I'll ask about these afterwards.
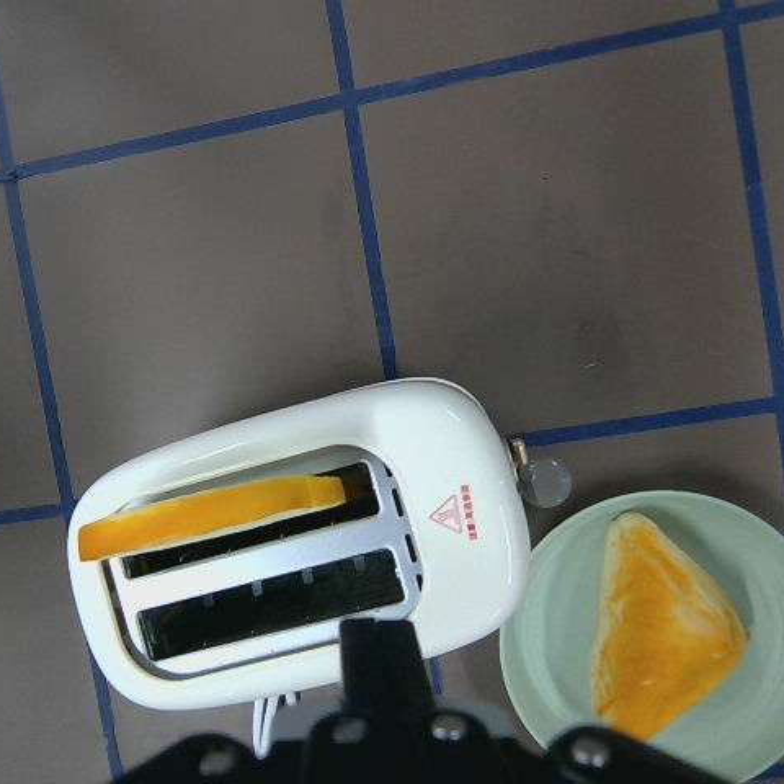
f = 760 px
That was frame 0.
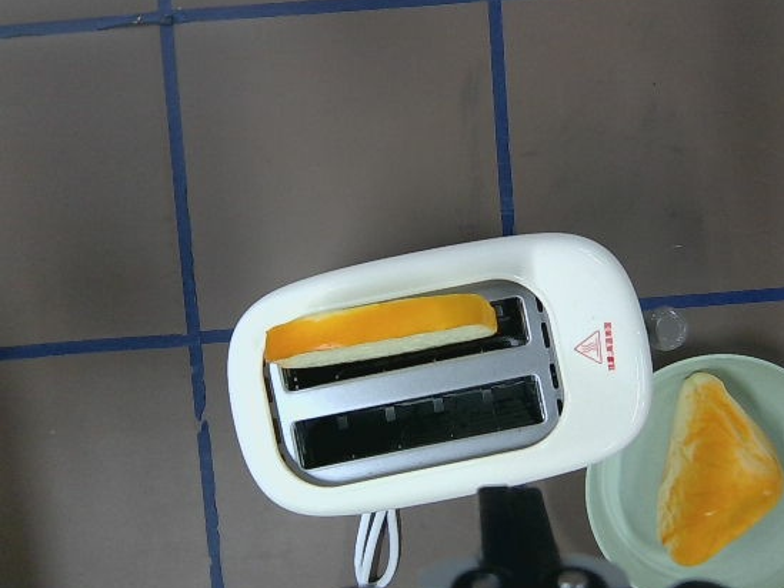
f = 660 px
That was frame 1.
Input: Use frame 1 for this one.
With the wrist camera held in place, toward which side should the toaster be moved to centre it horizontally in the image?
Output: Left
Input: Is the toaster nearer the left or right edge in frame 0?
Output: Left
